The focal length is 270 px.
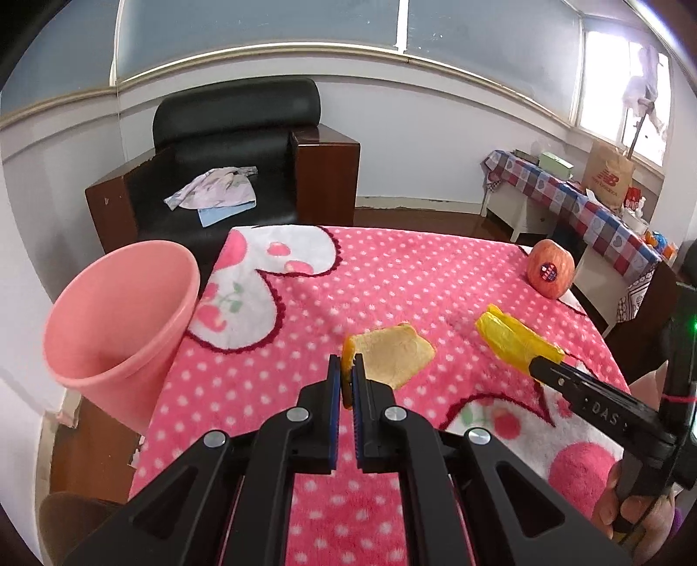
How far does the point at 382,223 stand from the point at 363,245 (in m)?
1.23

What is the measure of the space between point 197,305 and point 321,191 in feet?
1.97

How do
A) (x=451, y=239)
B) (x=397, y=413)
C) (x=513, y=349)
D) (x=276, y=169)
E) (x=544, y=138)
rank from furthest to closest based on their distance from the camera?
(x=544, y=138) → (x=276, y=169) → (x=451, y=239) → (x=513, y=349) → (x=397, y=413)

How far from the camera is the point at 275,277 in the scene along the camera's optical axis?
0.30 meters

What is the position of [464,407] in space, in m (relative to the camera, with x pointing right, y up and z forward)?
(0.097, -0.092, 0.193)

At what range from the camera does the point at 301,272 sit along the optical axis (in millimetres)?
306

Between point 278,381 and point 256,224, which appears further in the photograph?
point 256,224

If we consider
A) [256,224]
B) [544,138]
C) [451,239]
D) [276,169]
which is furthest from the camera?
[544,138]

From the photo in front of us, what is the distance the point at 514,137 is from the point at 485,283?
6.075ft

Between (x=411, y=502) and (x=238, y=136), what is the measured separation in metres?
1.30

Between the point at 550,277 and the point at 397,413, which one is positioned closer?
the point at 397,413

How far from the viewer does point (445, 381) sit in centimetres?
21.3

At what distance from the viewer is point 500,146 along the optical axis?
144.6cm

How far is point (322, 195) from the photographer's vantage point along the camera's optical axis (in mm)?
761

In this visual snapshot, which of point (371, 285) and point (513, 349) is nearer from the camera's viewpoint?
point (513, 349)

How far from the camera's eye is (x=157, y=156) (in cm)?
73.6

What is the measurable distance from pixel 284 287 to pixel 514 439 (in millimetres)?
271

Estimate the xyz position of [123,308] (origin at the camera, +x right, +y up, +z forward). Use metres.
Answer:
(-0.322, -0.018, 0.288)

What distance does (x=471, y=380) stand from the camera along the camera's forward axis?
0.21m

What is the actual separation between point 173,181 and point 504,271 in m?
1.20

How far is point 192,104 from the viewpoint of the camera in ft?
2.78

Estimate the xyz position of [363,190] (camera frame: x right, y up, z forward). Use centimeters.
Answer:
(10.5, 64.6, 156.8)

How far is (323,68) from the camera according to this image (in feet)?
3.22
